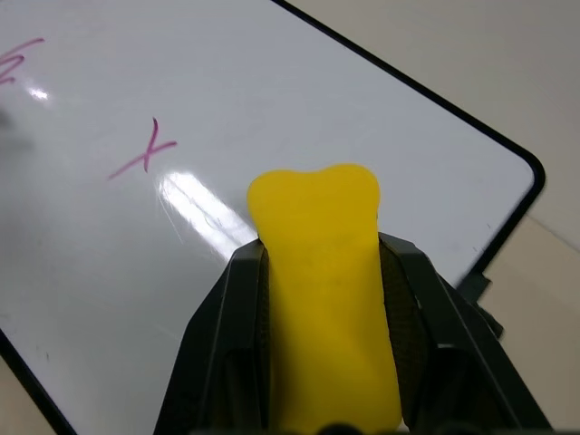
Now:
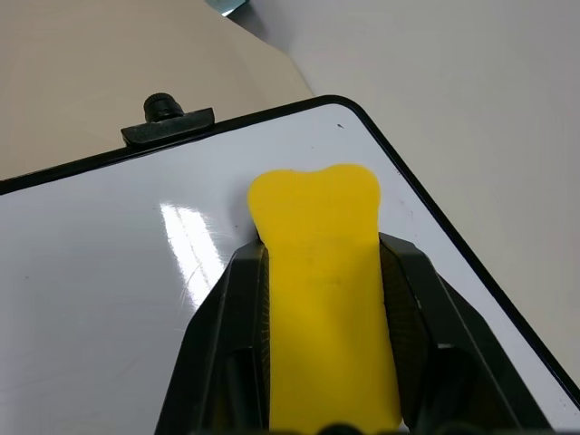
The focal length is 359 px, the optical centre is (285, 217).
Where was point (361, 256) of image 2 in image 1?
moved
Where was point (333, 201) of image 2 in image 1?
moved
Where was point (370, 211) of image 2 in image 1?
moved
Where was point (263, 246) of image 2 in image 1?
on the gripper
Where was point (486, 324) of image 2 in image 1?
on the gripper
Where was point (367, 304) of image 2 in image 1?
moved
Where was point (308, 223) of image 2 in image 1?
moved
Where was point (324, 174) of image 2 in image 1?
moved
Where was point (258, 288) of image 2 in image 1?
on the gripper
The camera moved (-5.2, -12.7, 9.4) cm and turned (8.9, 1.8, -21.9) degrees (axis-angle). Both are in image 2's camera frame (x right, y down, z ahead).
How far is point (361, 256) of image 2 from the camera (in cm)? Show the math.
Same point in image 1: it moved, so can't triangulate
Depth by eye ≈ 9.3 cm
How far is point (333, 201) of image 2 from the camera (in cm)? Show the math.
Same point in image 1: it moved, so can't triangulate
Depth by eye ≈ 10.0 cm
